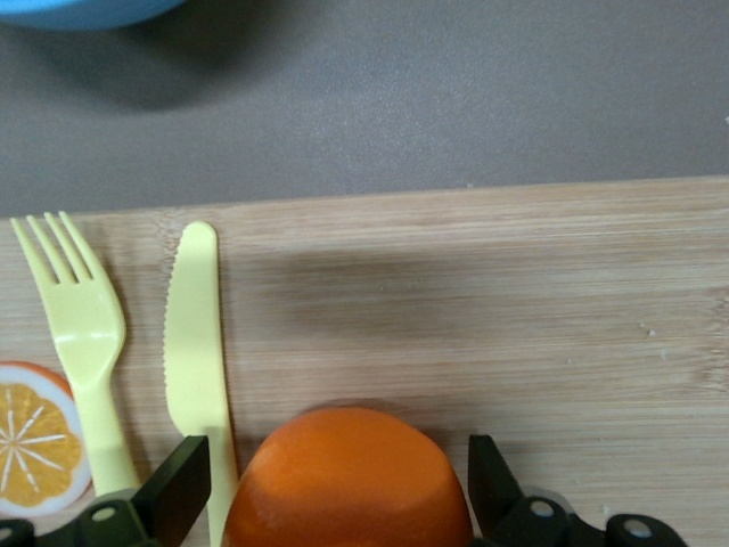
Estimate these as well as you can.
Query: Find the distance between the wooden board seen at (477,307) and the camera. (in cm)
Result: Roughly 14.6 centimetres.
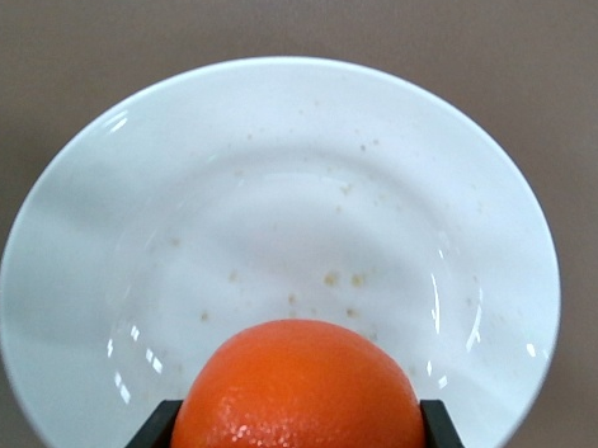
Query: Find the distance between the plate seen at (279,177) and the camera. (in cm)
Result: Roughly 20.6 centimetres.
